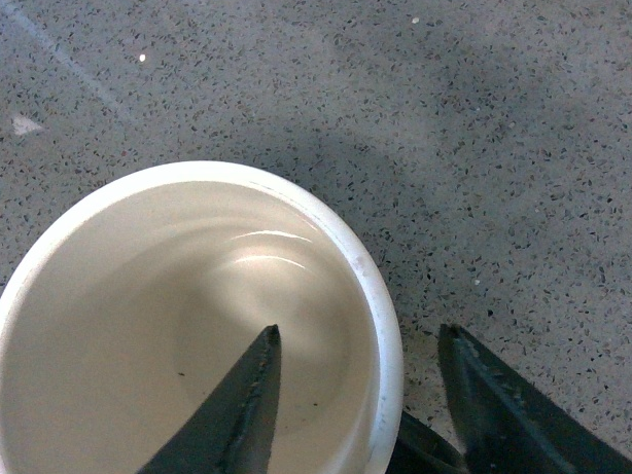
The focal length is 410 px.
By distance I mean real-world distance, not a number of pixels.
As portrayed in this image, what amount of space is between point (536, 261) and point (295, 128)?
127 millimetres

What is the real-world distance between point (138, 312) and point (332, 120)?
125mm

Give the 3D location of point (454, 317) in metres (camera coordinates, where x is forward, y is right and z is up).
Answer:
(0.177, 0.060, -0.035)

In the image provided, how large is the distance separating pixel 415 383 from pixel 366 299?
0.317 feet

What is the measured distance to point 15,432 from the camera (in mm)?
92

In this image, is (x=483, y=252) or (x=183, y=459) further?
(x=483, y=252)

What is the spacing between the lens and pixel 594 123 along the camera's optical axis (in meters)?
0.194

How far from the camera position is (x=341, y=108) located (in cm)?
20.3

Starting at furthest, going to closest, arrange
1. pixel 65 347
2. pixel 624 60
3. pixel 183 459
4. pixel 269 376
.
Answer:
pixel 624 60, pixel 65 347, pixel 269 376, pixel 183 459

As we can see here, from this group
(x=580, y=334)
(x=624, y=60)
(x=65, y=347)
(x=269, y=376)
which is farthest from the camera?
(x=624, y=60)

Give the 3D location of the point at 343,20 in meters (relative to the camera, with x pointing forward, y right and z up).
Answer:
(0.215, 0.014, 0.114)

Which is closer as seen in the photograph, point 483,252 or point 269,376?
point 269,376

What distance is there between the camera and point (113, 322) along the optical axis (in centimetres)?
12.6

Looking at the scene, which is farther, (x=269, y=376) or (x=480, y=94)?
(x=480, y=94)

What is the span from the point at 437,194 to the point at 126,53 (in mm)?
177

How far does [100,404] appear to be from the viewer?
0.384 feet

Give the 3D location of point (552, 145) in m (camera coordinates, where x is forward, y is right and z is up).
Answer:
(0.193, 0.111, 0.043)

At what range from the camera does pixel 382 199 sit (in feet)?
0.625

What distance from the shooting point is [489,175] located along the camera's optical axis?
191mm

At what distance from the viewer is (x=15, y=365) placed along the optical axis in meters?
0.095

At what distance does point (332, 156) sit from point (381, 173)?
0.080 ft

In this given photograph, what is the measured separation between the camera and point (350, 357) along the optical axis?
17.4 cm

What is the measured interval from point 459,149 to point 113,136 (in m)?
0.170
